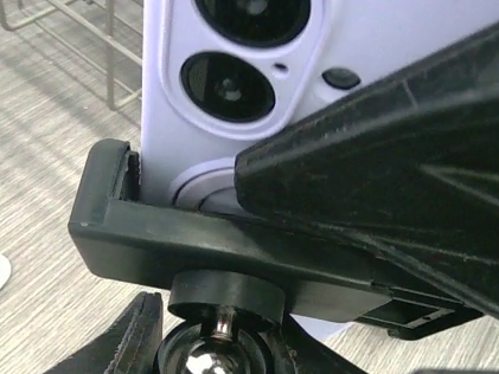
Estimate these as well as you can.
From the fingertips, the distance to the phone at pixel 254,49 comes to 3.7 inches.
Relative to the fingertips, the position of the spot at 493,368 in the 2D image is lower.
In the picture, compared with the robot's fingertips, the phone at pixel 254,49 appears higher.
